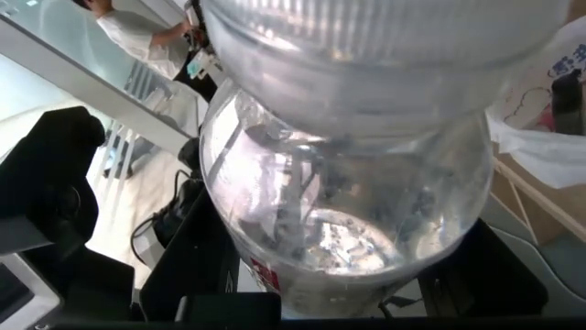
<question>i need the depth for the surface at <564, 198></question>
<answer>The z-distance from the camera to the surface at <564, 198> is 51.7cm.</answer>
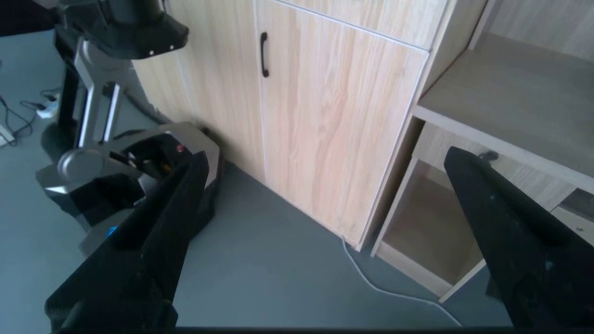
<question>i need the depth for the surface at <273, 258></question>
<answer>The z-distance from the camera to the surface at <273, 258> is 109.3cm.</answer>
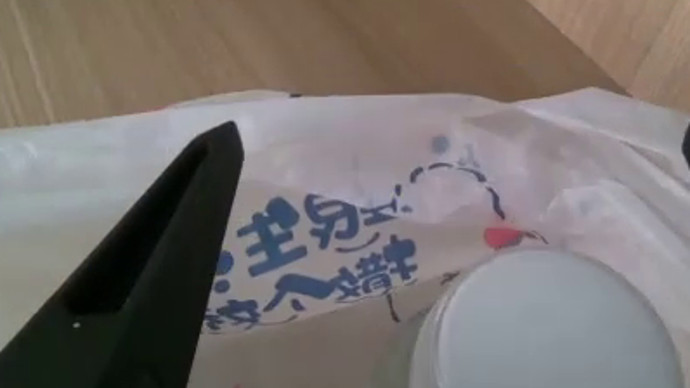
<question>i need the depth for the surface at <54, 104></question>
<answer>The z-distance from the camera to the surface at <54, 104> is 37.5cm.</answer>
